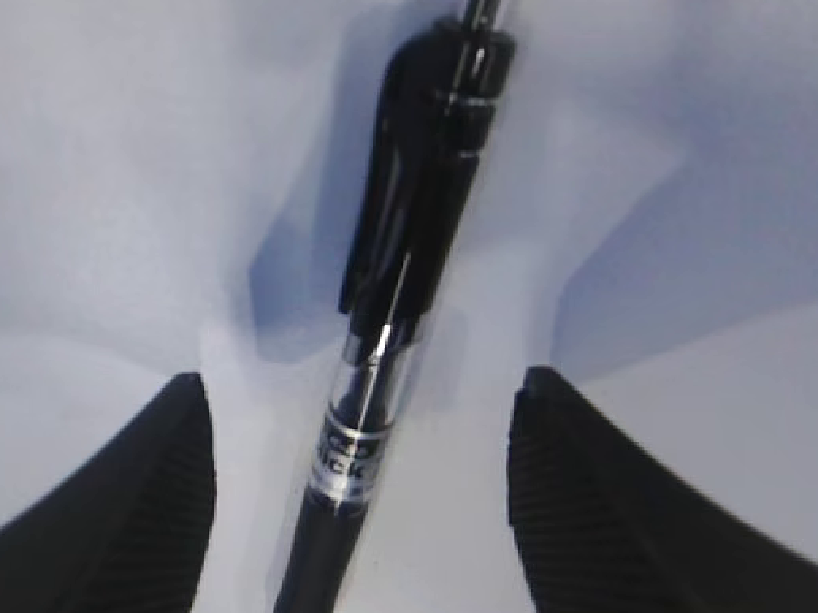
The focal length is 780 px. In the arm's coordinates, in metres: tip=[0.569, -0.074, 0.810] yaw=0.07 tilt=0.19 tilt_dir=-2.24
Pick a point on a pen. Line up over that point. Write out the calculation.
Pen: at (401, 292)
Spot straight below the gripper: (357, 373)
Offset right in the image ≈ 0.007 m
Offset up in the image ≈ 0.016 m
Image right, in the arm's axes = (cos(yaw), sin(yaw)) = (cos(0.07), sin(0.07)) = (0.998, 0.070)
Image up, in the arm's axes = (-sin(yaw), cos(yaw)) = (-0.070, 0.998)
Move = offset right × image right + offset up × image up = 0.007 × (0.998, 0.070) + 0.016 × (-0.070, 0.998) = (0.006, 0.016) m
Target = tip + move = (0.569, -0.074) + (0.006, 0.016) = (0.575, -0.058) m
Length of the move = √(0.006² + 0.016²) = 0.017 m
Lined up already (within 0.02 m)? 0.017 < 0.02, so yes
